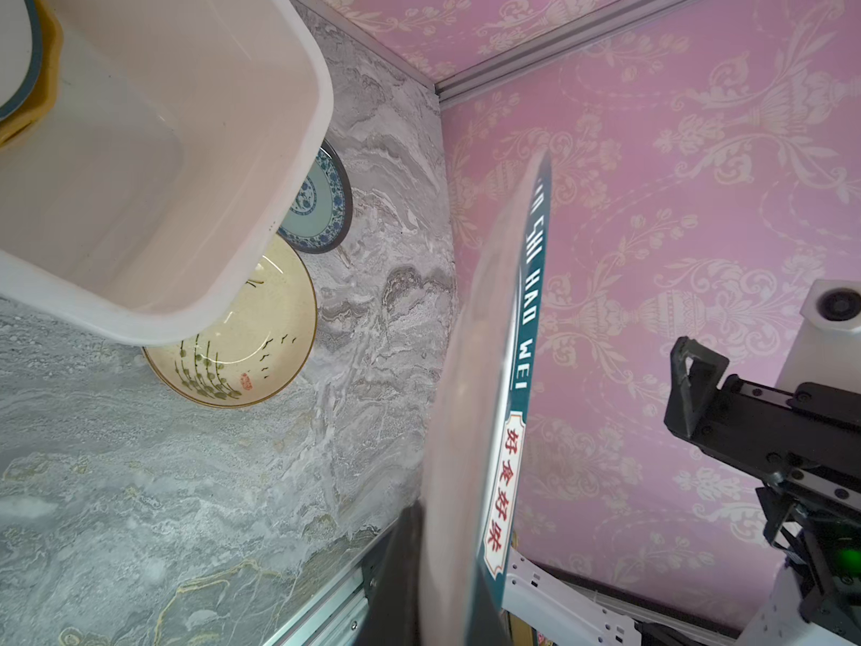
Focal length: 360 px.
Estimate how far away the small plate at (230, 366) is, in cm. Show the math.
Actual size ≈ 16.9 cm
Opposite edges: (182, 394), (312, 284)
Size in pixels = √((312 − 182)² + (394 − 284)²) = 170 px
Distance = focal length × actual size ÷ size in pixels = 360 × 16.9 ÷ 170 = 35.8 cm
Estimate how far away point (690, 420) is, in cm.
27.0
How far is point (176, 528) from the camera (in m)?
0.333
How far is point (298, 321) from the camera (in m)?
0.431
